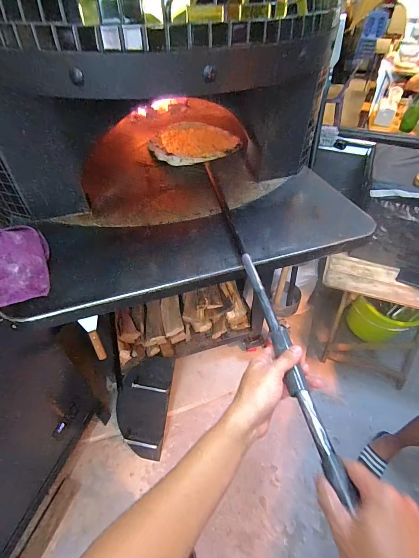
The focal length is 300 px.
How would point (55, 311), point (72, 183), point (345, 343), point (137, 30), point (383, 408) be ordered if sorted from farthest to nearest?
point (345, 343), point (383, 408), point (72, 183), point (55, 311), point (137, 30)

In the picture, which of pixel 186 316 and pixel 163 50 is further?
pixel 186 316

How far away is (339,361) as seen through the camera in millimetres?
1648

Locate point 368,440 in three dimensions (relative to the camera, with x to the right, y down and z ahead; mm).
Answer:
(738, 753, 1388)

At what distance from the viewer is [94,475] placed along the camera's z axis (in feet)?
4.312

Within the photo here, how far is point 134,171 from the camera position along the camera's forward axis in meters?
0.879

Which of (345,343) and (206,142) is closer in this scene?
(206,142)

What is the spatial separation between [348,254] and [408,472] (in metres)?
0.990

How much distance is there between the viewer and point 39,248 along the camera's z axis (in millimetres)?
614

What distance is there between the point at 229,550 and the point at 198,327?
859 mm

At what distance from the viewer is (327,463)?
1.134 feet

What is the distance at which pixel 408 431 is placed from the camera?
49.02 inches

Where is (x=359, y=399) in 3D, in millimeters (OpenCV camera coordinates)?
(758, 610, 1505)

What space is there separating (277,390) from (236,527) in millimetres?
1166

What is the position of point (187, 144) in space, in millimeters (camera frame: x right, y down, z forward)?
(-73, -444, 981)

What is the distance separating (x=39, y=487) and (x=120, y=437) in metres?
0.386

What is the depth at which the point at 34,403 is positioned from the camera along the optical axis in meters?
1.049

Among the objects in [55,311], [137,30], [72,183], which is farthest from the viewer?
[72,183]

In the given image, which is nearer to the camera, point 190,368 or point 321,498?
point 321,498

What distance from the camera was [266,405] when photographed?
0.373 m

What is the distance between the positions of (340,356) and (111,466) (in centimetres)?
127.8

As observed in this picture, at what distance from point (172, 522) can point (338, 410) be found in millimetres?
1384

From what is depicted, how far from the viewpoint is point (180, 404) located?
4.984 feet
